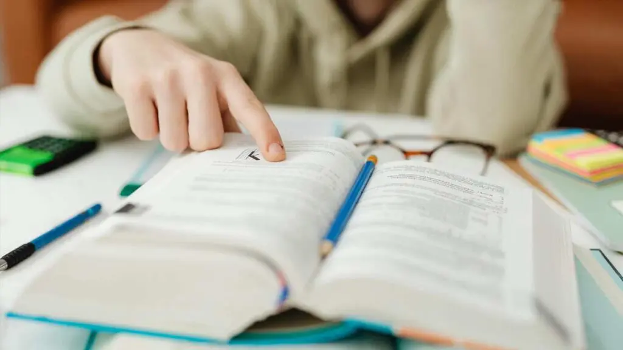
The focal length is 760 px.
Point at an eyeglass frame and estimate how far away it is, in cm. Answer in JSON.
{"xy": [417, 152], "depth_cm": 64.8}
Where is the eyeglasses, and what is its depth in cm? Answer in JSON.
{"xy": [422, 149], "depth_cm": 70.7}
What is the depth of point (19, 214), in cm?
55.2
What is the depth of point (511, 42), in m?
0.718
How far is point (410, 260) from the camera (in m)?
0.411
